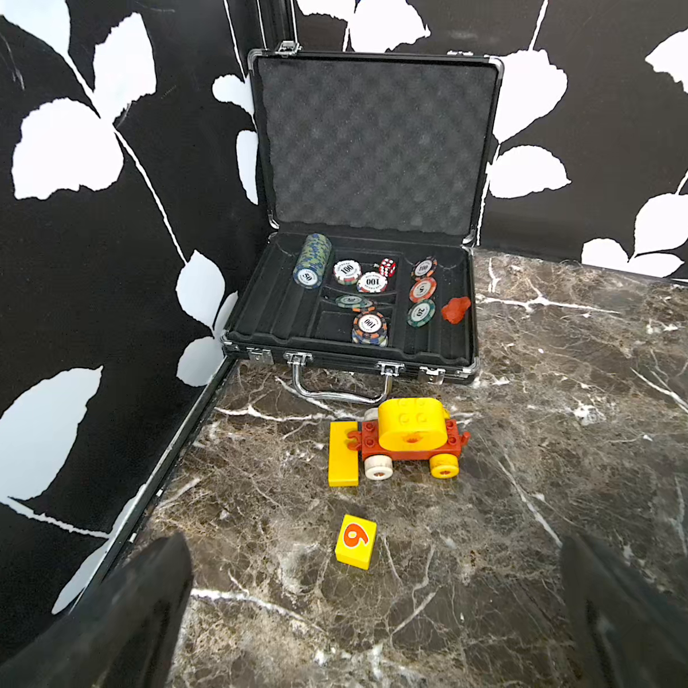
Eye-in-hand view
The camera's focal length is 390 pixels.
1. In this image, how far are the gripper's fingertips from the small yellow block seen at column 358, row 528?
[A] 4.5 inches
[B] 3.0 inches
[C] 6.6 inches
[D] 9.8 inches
[D] 9.8 inches
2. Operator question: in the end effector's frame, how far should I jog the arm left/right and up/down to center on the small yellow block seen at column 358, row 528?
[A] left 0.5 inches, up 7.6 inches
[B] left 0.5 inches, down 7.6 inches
[B] left 0.5 inches, down 7.6 inches
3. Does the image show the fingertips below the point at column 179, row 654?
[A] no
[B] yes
[A] no
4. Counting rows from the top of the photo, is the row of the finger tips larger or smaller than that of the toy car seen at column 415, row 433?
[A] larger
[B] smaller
[A] larger
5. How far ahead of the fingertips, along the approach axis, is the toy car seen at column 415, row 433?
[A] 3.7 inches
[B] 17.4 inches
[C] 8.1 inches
[C] 8.1 inches
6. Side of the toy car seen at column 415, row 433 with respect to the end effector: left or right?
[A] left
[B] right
[B] right
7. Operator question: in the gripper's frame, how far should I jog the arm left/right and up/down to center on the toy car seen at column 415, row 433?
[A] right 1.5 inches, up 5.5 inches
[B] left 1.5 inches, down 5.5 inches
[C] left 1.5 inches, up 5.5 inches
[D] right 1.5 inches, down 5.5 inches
[D] right 1.5 inches, down 5.5 inches
